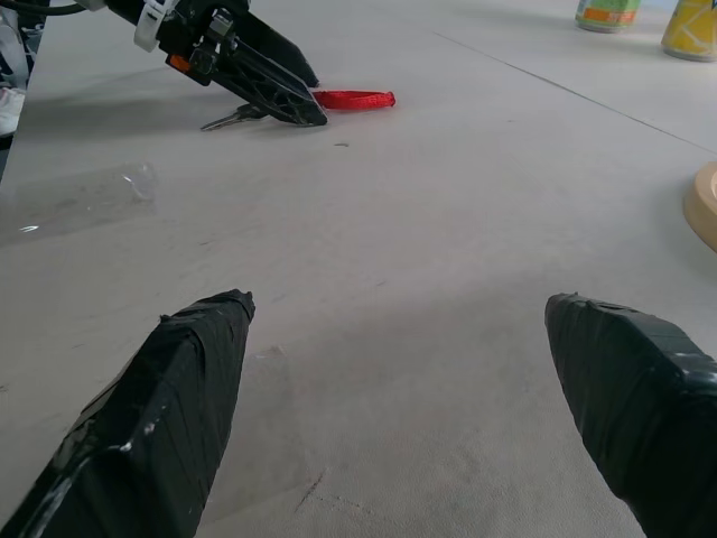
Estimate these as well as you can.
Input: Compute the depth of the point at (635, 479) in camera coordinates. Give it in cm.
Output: 6.8 centimeters
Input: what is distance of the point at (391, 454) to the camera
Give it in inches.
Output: 4.6 inches
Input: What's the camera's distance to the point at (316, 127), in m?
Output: 0.265 meters
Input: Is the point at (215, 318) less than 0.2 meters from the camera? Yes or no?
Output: yes
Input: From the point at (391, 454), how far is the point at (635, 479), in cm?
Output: 6.2 centimeters
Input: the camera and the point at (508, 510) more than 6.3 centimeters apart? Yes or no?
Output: yes
